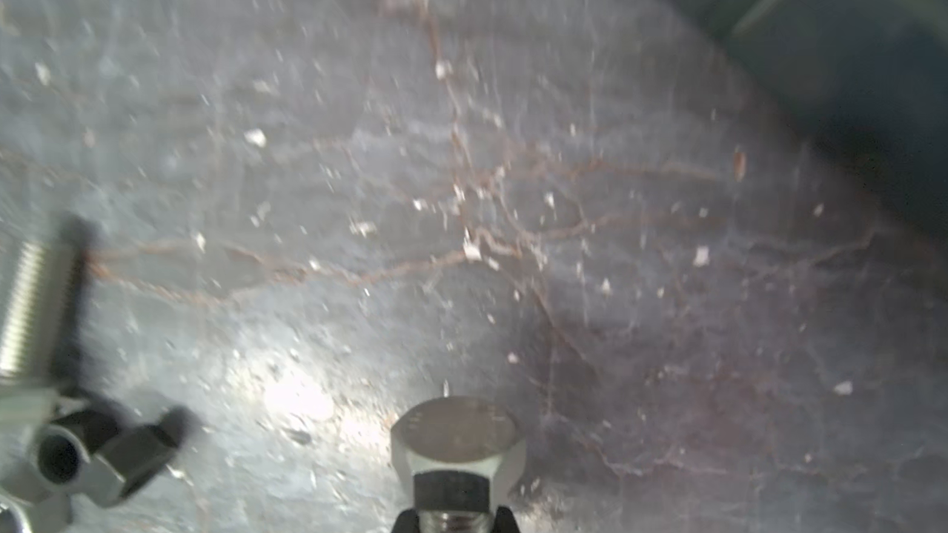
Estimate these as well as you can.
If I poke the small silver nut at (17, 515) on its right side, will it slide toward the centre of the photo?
no
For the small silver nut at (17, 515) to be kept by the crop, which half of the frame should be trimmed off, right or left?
right
